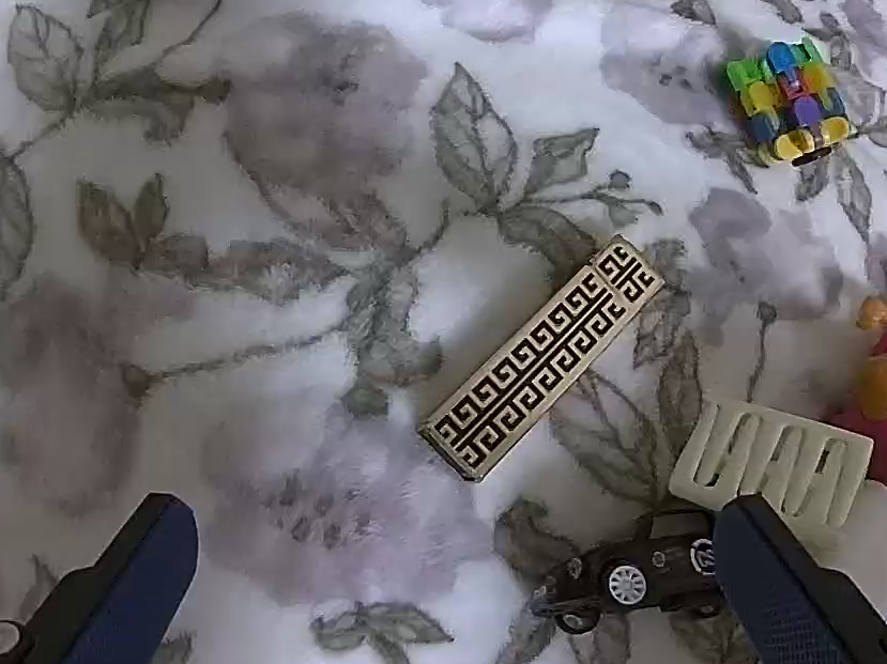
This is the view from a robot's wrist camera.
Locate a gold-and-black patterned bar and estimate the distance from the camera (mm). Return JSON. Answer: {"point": [538, 359], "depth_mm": 167}
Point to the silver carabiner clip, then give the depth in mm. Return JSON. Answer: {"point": null, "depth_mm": null}
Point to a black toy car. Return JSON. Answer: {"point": [632, 571]}
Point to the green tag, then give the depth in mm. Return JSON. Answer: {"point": null, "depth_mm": null}
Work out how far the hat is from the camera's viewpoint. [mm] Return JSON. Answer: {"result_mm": null}
